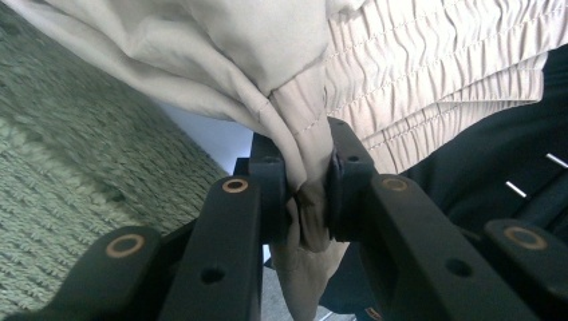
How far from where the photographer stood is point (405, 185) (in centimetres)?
8.1

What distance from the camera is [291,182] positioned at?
0.09 m

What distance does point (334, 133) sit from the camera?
0.10m

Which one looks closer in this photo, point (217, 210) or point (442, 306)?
point (442, 306)

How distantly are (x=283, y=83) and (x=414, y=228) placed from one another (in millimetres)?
53

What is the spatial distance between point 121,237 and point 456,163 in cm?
30.6

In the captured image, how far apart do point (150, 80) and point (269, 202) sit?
6.2 centimetres

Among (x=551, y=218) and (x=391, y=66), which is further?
(x=551, y=218)

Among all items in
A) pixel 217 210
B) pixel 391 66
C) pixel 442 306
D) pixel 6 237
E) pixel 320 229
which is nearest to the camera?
pixel 442 306

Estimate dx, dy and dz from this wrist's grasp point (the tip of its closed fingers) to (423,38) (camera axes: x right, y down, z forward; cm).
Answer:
(7.1, -6.2, 4.9)

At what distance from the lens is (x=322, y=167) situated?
94 millimetres

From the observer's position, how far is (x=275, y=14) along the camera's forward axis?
81 mm

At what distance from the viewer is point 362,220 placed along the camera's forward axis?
0.292ft

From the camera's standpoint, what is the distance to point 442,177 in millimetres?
290

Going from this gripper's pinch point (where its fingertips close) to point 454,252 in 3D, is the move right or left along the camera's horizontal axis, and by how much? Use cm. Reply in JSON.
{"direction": "right", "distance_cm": 2.9}

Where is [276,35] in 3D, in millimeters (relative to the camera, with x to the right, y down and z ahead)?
(-2, -36, 82)

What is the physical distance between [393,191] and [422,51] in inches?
4.49

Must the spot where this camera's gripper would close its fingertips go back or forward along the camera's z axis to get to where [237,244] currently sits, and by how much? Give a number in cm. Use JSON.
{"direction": "back", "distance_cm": 4.7}

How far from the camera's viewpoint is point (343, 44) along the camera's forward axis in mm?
145

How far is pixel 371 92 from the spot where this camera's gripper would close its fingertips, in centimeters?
6.9

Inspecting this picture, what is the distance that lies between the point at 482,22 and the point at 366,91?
0.263 feet

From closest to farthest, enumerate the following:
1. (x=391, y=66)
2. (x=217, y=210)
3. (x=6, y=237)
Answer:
(x=217, y=210), (x=391, y=66), (x=6, y=237)

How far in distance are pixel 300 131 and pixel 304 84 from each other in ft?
0.05

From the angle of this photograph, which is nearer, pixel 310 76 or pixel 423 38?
pixel 310 76

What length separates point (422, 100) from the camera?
6.36 inches

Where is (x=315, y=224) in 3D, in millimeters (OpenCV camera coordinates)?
(11, 22, 99)

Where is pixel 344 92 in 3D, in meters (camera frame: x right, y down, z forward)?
(0.030, -0.034, 0.145)
